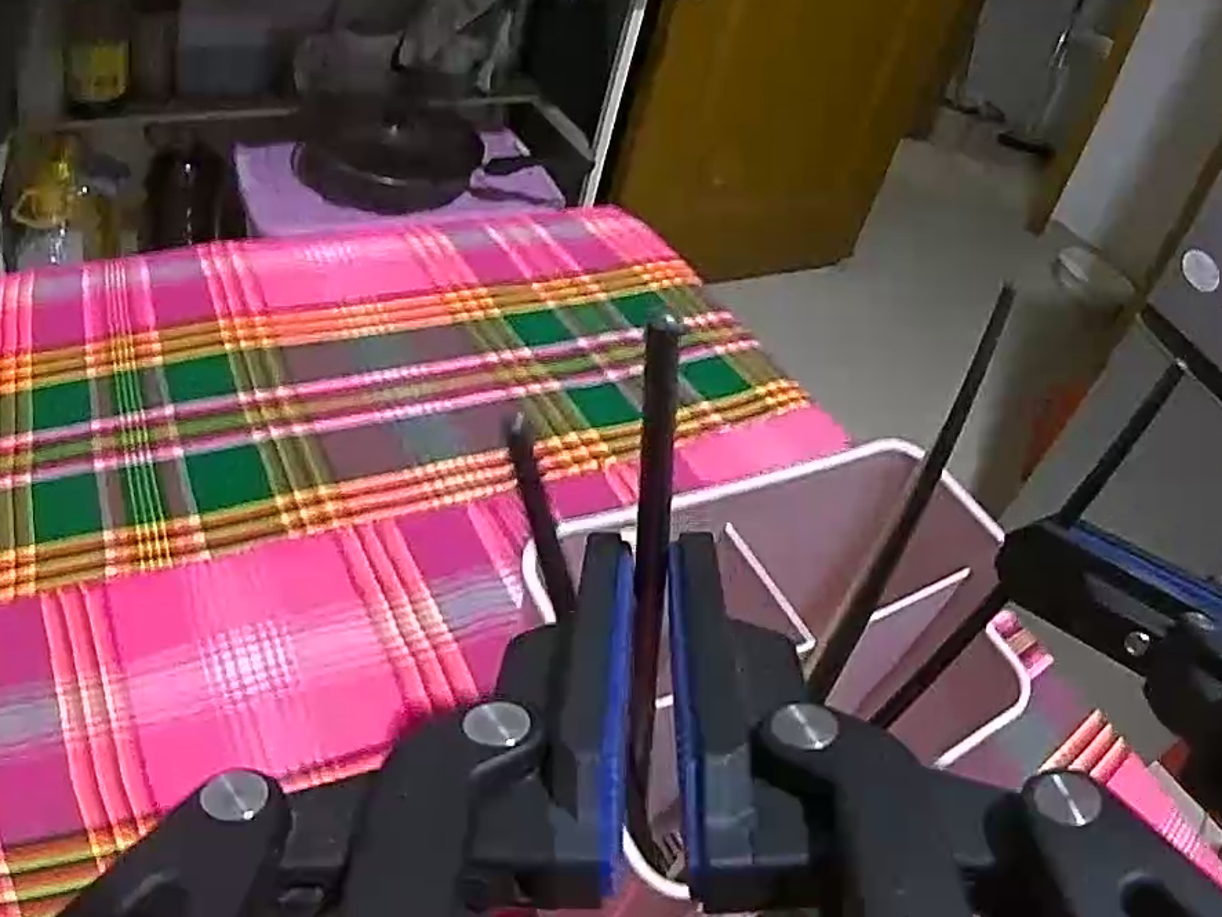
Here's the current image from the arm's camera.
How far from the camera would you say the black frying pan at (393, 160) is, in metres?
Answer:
About 1.267 meters.
